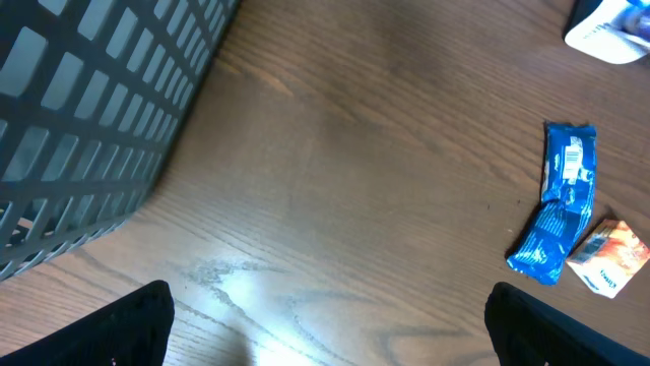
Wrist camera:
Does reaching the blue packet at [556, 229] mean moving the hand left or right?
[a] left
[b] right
[b]
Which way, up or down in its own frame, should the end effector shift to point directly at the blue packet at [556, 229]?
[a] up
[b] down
[b]
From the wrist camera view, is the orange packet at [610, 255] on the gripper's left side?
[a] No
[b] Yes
[a]
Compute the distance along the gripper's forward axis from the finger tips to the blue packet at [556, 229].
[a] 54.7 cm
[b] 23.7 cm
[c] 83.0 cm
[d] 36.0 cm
[b]
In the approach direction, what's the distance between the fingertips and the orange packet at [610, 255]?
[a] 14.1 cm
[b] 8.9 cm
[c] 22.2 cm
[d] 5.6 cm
[c]
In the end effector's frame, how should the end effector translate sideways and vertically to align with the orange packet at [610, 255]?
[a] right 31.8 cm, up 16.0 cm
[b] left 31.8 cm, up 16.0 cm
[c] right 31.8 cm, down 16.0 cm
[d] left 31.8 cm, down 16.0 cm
[c]
